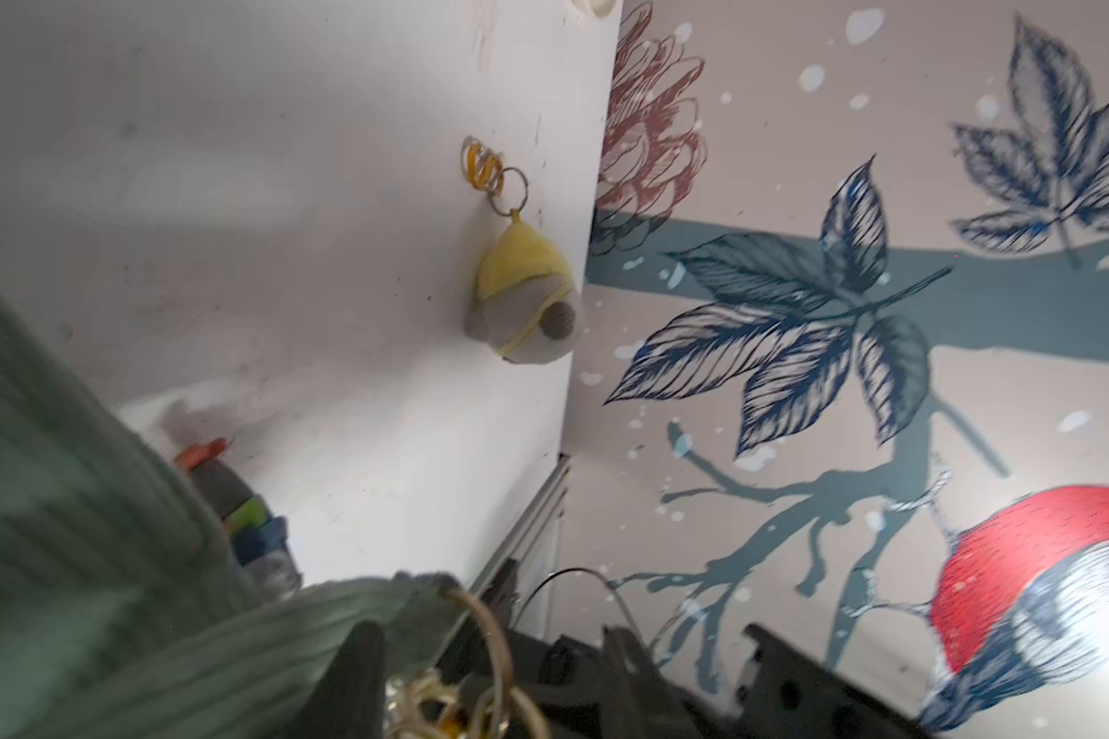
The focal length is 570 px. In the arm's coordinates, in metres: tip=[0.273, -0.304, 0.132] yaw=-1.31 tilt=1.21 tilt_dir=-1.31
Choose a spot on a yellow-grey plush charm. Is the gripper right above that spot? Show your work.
Yellow-grey plush charm: at (523, 320)
Going straight down, the gripper lands at: (25, 474)
Offset right in the picture ≈ 0.224 m
Offset up in the picture ≈ -0.060 m (as if seen from straight overhead; perspective puts the point's pixel above the landing spot)
Picture right, in the arm's axes = (cos(yaw), sin(yaw)) = (cos(-1.31), sin(-1.31)) = (0.258, -0.966)
Picture up, in the arm's axes = (-sin(yaw), cos(yaw)) = (0.966, 0.258)
Move = offset right × picture right + offset up × picture up = 0.224 × (0.258, -0.966) + (-0.060) × (0.966, 0.258) = (0.000, -0.232) m
New position = tip + move = (0.273, -0.304) + (0.000, -0.232) = (0.273, -0.536) m
Distance to move = √(0.000² + (-0.232)²) = 0.232 m
Lined up (within 0.02 m)? 0.232 ≥ 0.02, so no
